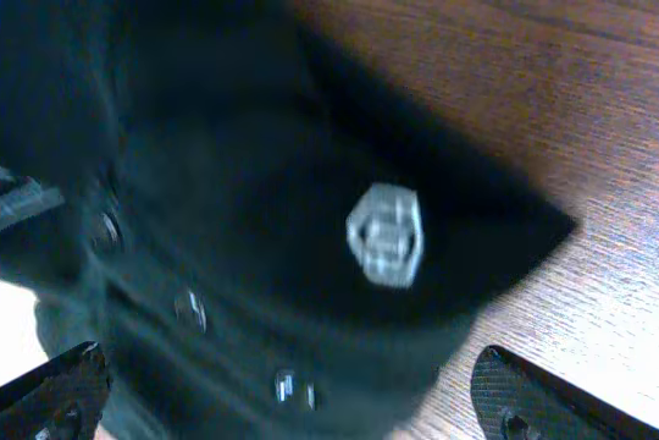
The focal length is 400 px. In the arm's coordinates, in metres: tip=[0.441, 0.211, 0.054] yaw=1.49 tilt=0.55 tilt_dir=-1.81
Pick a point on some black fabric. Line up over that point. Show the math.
Black fabric: pixel (209, 183)
Where the gripper would land: (378, 266)
Gap right in the image ≈ -0.064 m
Gap up in the image ≈ 0.025 m
Image right, in the arm's axes = (cos(yaw), sin(yaw)) = (cos(1.49), sin(1.49)) = (0.081, 0.997)
Image up, in the arm's axes = (-sin(yaw), cos(yaw)) = (-0.997, 0.081)
Move = gap right · image right + gap up · image up = -0.064 · (0.081, 0.997) + 0.025 · (-0.997, 0.081) = (-0.030, -0.062) m
Target = tip + move = (0.441, 0.211) + (-0.030, -0.062) = (0.411, 0.149) m
Length of the move = √((-0.030)² + (-0.062)²) = 0.069 m
Lined up to begin with (within 0.02 m)? 0.069 ≥ 0.02, so no
